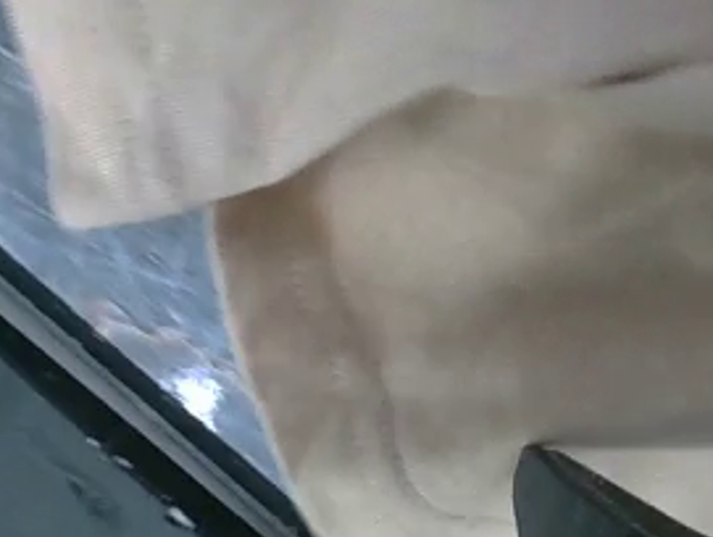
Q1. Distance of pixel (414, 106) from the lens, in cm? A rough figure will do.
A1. 17 cm.

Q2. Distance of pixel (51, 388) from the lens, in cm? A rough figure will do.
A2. 22 cm.

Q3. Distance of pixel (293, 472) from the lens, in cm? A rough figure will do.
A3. 20 cm.

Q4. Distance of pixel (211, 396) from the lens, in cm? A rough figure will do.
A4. 20 cm.

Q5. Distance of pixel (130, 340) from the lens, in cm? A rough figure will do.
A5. 21 cm.

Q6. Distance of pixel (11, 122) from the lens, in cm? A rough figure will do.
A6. 20 cm.

